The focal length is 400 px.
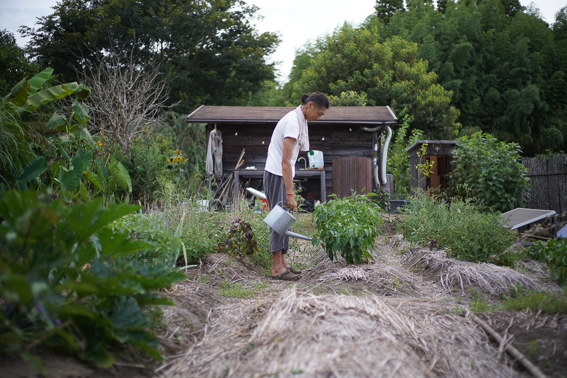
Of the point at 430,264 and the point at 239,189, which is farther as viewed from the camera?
the point at 239,189

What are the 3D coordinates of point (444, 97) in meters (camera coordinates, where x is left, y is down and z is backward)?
(-7.46, -4.22, -18.44)

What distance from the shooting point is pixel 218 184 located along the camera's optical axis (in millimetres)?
10578

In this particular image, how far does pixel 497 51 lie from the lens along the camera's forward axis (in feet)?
77.3

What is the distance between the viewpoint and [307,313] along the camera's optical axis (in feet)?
7.70

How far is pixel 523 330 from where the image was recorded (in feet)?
8.05

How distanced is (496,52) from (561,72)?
3628 millimetres

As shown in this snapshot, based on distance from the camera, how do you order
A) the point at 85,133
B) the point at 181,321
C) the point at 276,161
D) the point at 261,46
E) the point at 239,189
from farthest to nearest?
the point at 261,46, the point at 239,189, the point at 85,133, the point at 276,161, the point at 181,321

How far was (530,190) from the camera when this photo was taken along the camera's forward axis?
7.04 metres

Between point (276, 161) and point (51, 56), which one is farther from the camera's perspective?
point (51, 56)

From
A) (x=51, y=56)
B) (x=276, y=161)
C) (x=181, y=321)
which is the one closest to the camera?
(x=181, y=321)

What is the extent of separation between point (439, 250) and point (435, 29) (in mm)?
22414

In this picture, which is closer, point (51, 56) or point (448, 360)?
point (448, 360)

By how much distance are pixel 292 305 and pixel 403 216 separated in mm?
4428

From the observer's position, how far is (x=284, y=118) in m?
3.80

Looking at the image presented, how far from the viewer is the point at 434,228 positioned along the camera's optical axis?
4859 millimetres

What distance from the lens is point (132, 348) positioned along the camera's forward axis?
1.98 m

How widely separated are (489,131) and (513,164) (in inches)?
702

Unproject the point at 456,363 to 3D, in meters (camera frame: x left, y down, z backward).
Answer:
(-0.90, 0.91, -2.07)

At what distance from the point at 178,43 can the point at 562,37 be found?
2321 centimetres

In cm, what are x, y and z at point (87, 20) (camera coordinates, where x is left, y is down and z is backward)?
(740, -636, -1505)

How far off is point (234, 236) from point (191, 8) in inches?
623

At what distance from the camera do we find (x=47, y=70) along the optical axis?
4.78 meters
